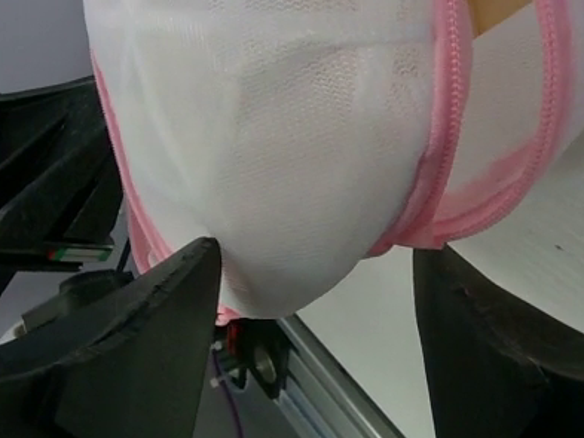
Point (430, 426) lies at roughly 32.1 centimetres from the camera.
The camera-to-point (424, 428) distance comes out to 32.7 centimetres.
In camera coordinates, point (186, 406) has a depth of 12.1 centimetres.
